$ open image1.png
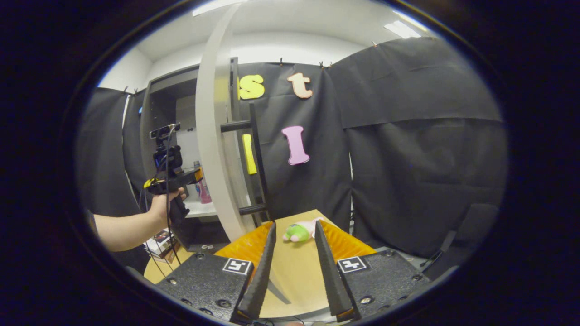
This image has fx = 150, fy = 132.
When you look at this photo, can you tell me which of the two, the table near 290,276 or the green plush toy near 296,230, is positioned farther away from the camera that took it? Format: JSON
{"result": "green plush toy"}

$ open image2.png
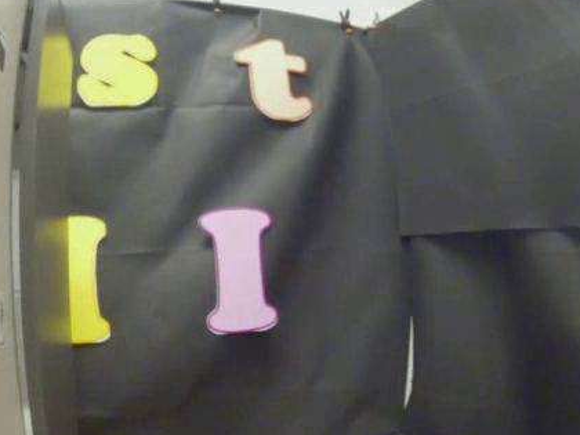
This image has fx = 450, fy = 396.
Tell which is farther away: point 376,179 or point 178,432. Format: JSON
{"result": "point 376,179"}

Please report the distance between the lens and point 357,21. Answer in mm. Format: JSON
{"result_mm": 1251}

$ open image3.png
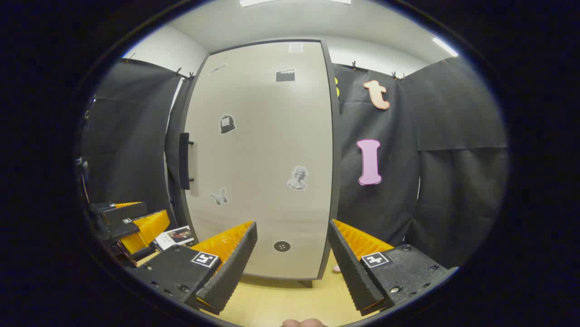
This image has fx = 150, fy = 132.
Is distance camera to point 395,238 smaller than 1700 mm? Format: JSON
{"result": true}

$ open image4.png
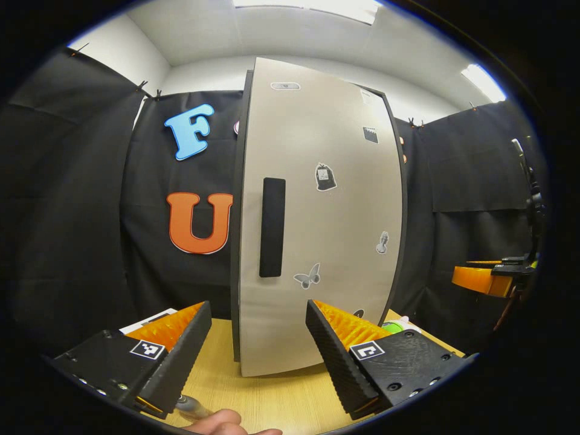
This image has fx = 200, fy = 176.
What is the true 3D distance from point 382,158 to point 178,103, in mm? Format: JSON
{"result_mm": 999}

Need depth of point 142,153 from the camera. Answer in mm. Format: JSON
{"result_mm": 665}

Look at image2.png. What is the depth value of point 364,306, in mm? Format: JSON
{"result_mm": 1053}

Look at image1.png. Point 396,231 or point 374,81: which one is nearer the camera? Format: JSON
{"result": "point 374,81"}

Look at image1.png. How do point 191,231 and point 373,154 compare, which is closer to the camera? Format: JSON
{"result": "point 191,231"}

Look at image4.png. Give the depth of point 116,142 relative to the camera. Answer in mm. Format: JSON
{"result_mm": 521}

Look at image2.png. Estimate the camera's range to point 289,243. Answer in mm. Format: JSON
{"result_mm": 1017}

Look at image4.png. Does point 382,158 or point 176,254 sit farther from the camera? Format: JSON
{"result": "point 176,254"}

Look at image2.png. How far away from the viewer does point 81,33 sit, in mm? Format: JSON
{"result_mm": 981}

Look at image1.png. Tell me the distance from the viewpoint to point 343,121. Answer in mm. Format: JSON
{"result_mm": 1060}

